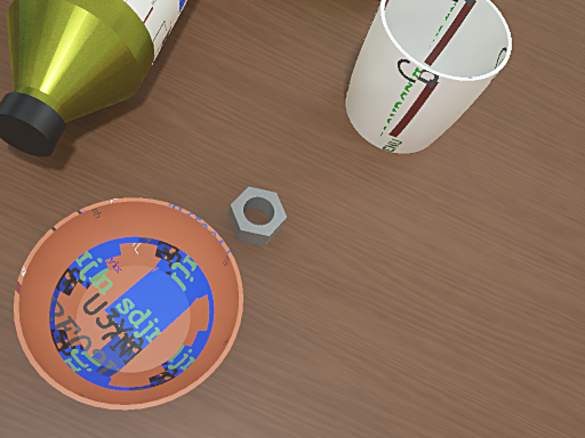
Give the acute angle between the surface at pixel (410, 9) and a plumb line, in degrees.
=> approximately 2 degrees
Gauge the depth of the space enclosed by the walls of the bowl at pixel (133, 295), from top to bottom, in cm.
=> approximately 3.1cm
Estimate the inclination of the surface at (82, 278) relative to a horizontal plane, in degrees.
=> approximately 47 degrees
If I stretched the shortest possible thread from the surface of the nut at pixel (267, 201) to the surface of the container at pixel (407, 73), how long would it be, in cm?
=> approximately 7.4cm
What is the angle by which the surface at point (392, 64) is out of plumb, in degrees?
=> approximately 1 degree
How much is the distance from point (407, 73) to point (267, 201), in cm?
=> approximately 9.5cm
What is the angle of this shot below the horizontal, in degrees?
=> approximately 61 degrees
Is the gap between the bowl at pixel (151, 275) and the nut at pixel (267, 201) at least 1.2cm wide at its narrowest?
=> yes
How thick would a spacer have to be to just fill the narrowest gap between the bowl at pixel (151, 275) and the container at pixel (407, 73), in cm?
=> approximately 11.9cm
